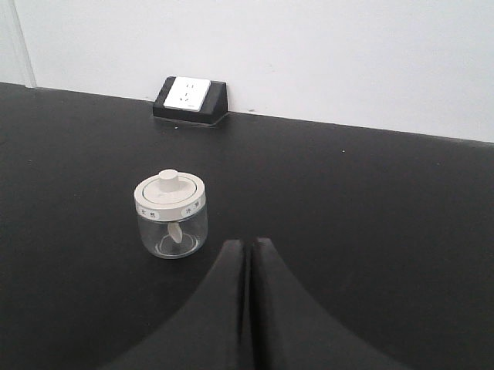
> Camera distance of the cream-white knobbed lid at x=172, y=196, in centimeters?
I'd say 42.2 cm.
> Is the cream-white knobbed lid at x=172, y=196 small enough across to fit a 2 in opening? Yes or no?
No
